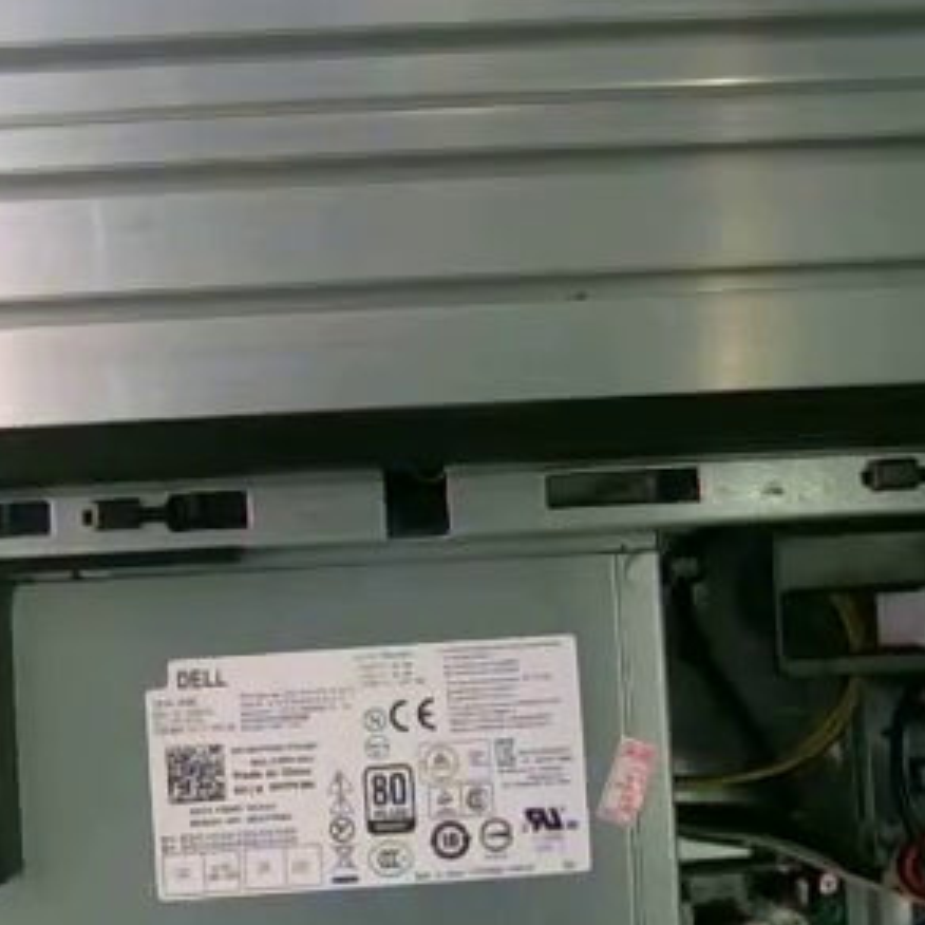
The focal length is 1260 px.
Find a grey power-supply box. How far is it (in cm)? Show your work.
Pixel: (318, 777)
Edges: (21, 790), (663, 754)
Size in pixels = √((663 − 21)² + (790 − 754)²) = 643 px
True size ≈ 11.4 cm
Depth = focal length × true size / size in pixels = 1260 × 11.4 / 643 = 22.3 cm
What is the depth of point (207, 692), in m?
0.22
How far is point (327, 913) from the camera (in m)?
0.22
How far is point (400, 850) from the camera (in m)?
0.22
